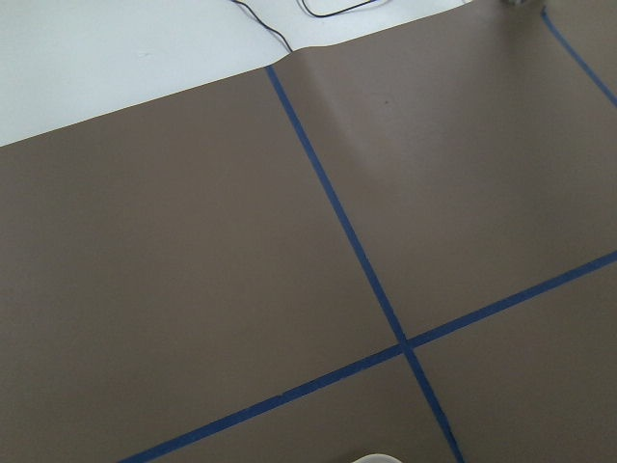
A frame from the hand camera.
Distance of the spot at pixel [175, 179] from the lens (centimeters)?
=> 52.9 centimeters.
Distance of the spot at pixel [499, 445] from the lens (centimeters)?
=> 41.4 centimeters.
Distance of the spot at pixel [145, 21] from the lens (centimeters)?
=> 77.4 centimeters.
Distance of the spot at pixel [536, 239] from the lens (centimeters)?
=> 49.8 centimeters.
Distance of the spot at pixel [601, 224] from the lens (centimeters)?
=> 50.5 centimeters.
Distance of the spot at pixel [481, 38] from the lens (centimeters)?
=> 61.9 centimeters.
